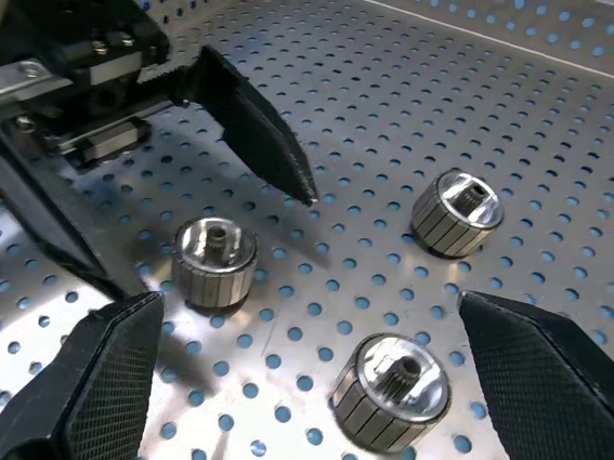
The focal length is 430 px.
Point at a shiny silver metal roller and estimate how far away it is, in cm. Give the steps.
Pixel: (458, 210)
Edge pixels: (424, 245), (485, 184)
Size in the image = sqrt((485 - 424)**2 + (245 - 184)**2) = 86 px
True size ~ 3.9 cm
Depth = focal length * true size / size in the image = 430 * 3.9 / 86 = 19.5 cm
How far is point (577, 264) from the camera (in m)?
0.20
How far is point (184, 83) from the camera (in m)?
0.17
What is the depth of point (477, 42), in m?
0.32
